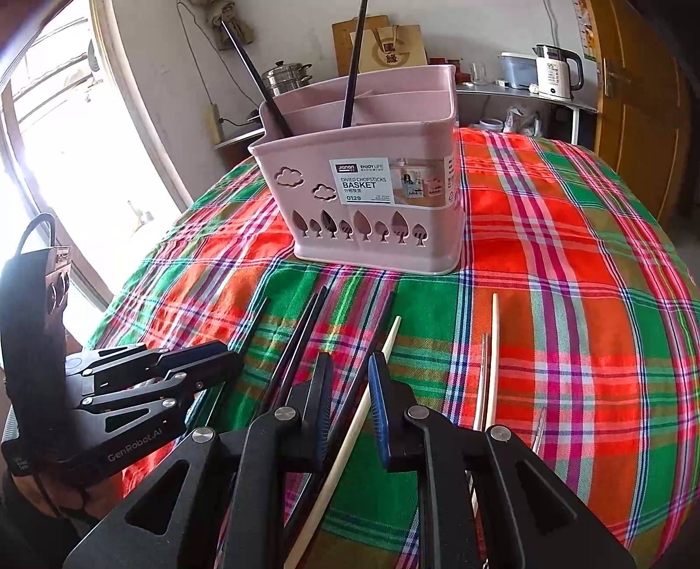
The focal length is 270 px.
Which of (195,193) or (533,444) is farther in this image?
(195,193)

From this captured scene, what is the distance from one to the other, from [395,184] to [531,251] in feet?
0.401

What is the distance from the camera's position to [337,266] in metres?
0.219

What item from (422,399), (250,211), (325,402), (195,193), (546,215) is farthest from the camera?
(195,193)

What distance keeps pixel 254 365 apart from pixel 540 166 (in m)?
0.410

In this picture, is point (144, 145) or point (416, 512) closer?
point (416, 512)

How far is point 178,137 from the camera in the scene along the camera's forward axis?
965mm

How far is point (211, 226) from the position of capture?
1.115 ft

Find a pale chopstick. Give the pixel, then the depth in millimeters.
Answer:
[358,422], 130 millimeters

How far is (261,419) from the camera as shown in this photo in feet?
0.239

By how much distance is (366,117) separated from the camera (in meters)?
0.162

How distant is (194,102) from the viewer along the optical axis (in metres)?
0.955

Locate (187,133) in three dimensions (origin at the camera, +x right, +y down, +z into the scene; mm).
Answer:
(-807, -805, 999)

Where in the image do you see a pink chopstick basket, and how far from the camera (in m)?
(372,197), 0.166 m

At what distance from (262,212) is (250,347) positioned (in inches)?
7.75

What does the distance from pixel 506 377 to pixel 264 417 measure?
0.407 feet

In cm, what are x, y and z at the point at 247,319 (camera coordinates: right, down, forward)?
(-7.9, 2.1, 20.4)

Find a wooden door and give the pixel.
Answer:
(635, 110)

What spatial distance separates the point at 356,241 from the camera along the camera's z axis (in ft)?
0.666

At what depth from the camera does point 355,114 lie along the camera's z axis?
0.162 m

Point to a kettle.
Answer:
[558,72]
